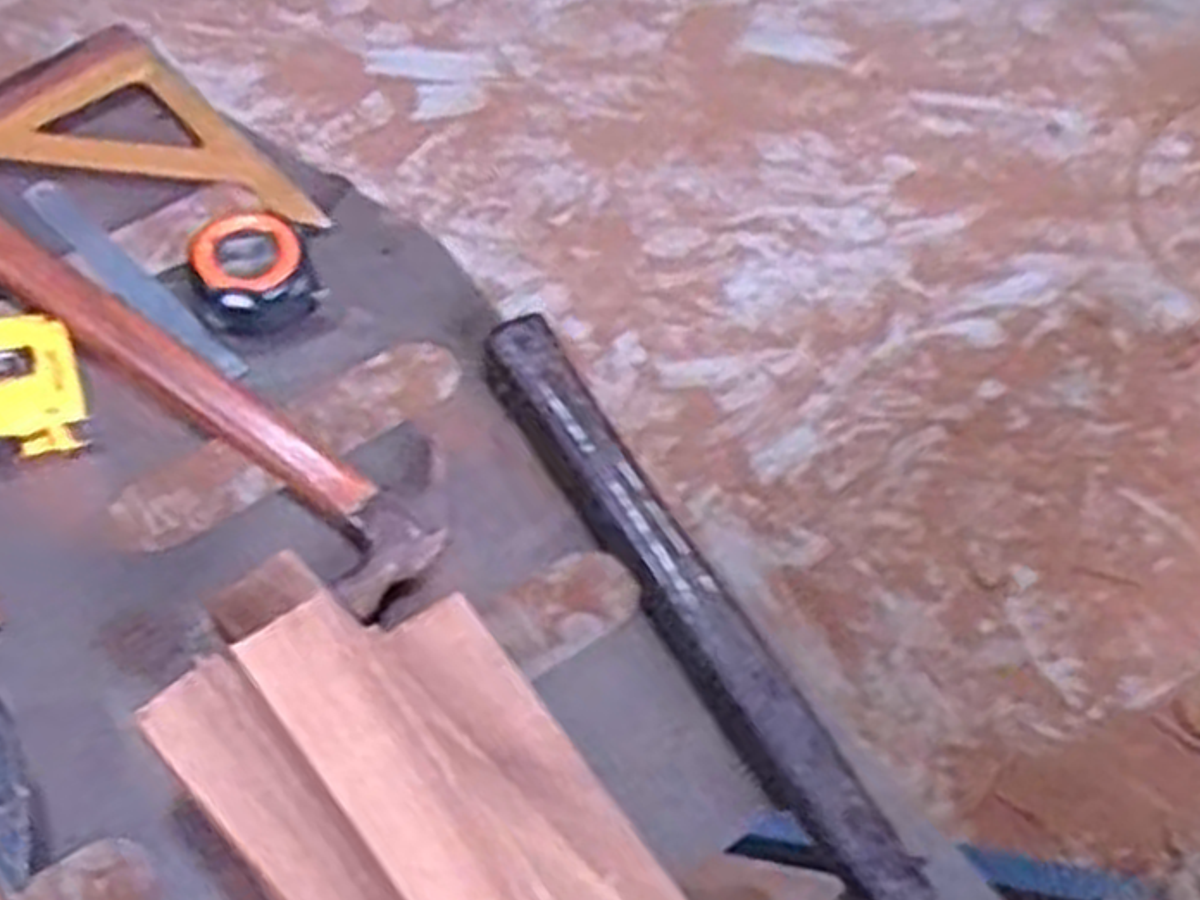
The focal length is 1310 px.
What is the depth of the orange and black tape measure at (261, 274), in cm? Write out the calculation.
Edge pixels: (191, 274), (316, 274)
True size ≈ 6.5 cm
Size in the image = 316 - 191 = 125 px
Distance from the camera = focal length * true size / size in the image = 1310 * 6.5 / 125 = 68.1 cm
